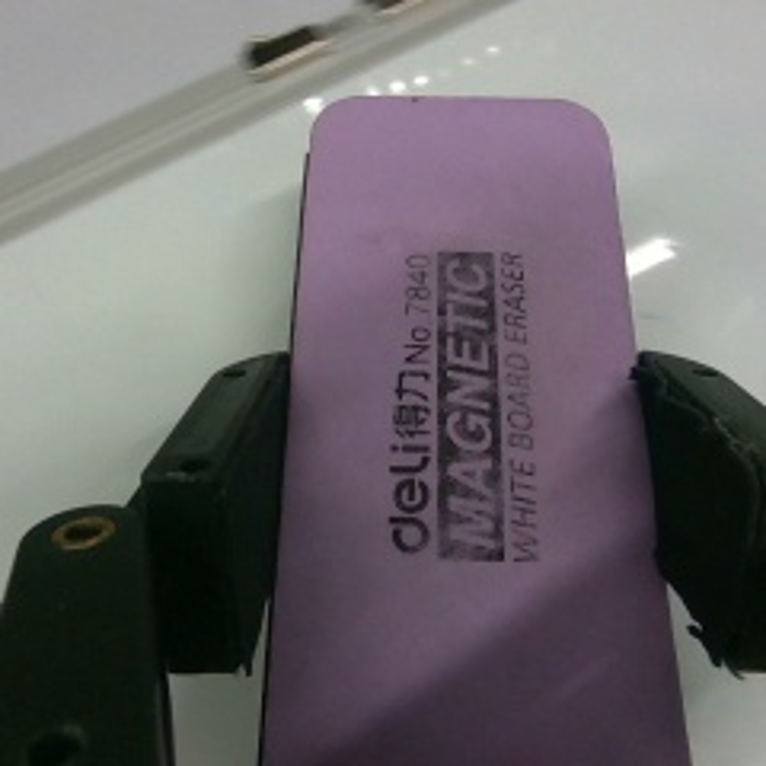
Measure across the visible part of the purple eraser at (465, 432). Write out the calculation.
Physical size ≈ 4.3 cm
Edges: (292, 432), (639, 432)
Apparent size = 639 - 292 = 347 px
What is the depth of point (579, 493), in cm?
8.3
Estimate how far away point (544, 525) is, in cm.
8.2
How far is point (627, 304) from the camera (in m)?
0.093
